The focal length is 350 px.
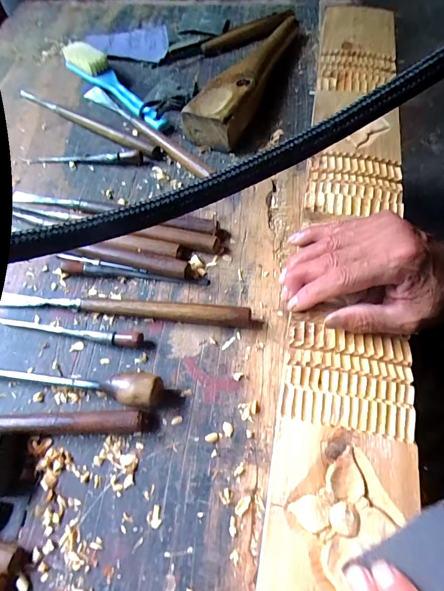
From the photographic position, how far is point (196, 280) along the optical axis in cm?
35.3

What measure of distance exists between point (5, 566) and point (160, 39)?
0.662 metres

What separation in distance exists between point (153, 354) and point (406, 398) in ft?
0.702

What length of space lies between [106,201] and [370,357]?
0.330 m

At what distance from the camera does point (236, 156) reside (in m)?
0.434

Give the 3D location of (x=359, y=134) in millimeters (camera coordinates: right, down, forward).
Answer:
(157, -183, 399)

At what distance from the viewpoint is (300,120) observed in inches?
18.32

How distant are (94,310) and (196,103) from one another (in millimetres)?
271

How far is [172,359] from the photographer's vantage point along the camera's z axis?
12.57 inches

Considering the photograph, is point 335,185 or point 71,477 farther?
point 335,185

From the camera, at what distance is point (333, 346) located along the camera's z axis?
0.285m

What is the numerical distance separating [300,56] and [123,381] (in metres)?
0.527

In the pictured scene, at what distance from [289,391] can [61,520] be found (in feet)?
0.654

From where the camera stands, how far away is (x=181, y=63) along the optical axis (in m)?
0.542

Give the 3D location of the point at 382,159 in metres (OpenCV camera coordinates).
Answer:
(0.177, -0.150, 0.386)

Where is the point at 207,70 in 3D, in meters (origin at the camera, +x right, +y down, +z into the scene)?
(-0.023, -0.346, 0.539)

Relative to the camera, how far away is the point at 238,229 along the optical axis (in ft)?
1.256

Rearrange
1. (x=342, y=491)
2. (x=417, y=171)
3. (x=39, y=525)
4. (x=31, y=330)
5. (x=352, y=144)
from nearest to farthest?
1. (x=342, y=491)
2. (x=39, y=525)
3. (x=31, y=330)
4. (x=352, y=144)
5. (x=417, y=171)

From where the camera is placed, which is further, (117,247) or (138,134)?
(138,134)

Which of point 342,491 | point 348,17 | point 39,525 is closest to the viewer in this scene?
point 342,491

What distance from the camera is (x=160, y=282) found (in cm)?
35.6

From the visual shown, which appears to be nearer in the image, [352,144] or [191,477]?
[191,477]

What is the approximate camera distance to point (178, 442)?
0.943 feet
